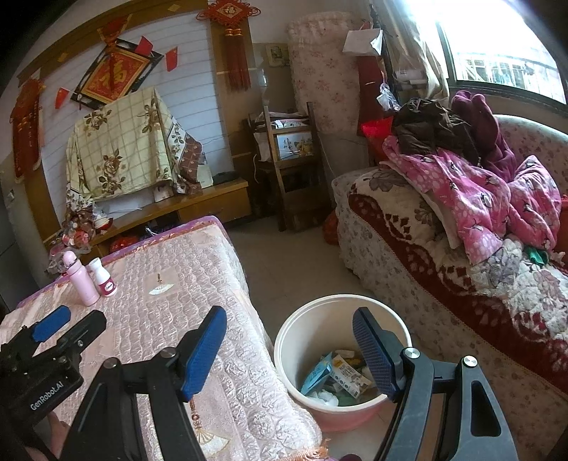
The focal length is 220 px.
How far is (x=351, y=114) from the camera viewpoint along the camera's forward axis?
131.3 centimetres

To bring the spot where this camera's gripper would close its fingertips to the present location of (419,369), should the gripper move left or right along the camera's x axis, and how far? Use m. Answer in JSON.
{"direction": "right", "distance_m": 0.048}

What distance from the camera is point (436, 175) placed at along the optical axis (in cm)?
48.0

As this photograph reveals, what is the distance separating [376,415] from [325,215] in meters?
1.328

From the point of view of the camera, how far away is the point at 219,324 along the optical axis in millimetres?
108

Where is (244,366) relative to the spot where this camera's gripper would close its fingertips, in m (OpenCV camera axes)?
(-0.062, 0.126, 0.140)

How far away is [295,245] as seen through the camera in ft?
4.635

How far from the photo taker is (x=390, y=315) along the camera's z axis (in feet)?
1.320

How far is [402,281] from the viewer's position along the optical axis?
641mm

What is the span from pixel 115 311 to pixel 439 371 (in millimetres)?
594

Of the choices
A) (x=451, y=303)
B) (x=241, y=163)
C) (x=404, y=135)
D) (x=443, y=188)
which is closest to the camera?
(x=451, y=303)

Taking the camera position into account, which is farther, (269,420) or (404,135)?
(404,135)

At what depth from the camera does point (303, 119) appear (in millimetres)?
1333

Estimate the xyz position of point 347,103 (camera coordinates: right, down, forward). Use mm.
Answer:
(433, -1061, 1276)

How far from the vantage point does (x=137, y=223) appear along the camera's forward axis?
1.257m

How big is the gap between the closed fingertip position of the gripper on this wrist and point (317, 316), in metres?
0.371

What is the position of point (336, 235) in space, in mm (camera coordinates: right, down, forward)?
(295, -84, 1297)

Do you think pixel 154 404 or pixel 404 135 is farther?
pixel 404 135

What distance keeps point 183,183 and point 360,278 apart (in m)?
1.367

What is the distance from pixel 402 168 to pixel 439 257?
12.03 inches

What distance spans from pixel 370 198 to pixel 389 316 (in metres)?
0.422

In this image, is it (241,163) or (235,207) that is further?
(241,163)

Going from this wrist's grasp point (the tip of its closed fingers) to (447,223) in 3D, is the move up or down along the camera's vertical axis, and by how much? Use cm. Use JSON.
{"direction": "up", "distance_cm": 10.8}

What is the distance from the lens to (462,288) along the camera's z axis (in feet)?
1.304

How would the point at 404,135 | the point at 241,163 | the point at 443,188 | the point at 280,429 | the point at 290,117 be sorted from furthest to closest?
1. the point at 241,163
2. the point at 290,117
3. the point at 404,135
4. the point at 443,188
5. the point at 280,429

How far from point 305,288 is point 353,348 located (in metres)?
0.541

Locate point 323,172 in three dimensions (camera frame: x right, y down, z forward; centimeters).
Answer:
(26.2, -55.4, 148.8)
